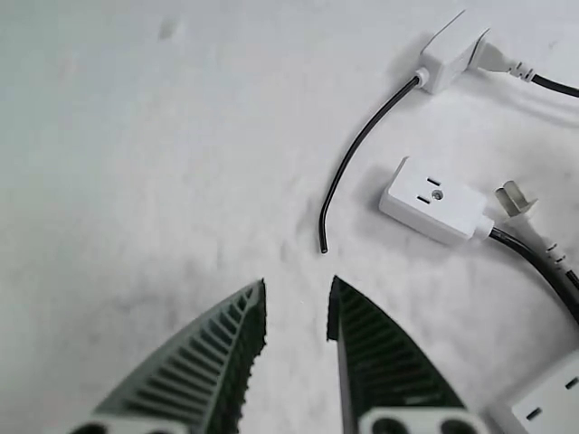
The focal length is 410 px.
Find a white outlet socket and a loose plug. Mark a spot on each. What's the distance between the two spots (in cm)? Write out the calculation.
White outlet socket: pixel (434, 199), depth ≈ 21.1 cm
Loose plug: pixel (514, 197), depth ≈ 21.2 cm
Gap across the image ≈ 4.1 cm
Depth gap = 21.2 − 21.1 = 0.1 cm
Straight-line distance = √(gap across the image² + depth gap²) = √(4.1² + 0.1²) = 4.1 cm
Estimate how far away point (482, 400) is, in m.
0.187
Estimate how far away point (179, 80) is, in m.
0.288
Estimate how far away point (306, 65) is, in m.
0.285
